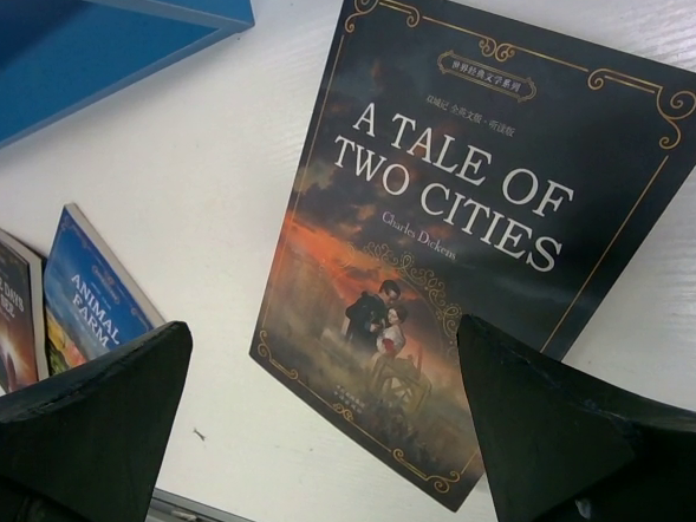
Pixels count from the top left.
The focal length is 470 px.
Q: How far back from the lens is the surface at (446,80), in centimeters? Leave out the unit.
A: 17.8
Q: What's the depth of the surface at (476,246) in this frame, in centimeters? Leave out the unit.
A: 18.8
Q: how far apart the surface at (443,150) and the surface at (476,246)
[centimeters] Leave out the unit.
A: 4.0
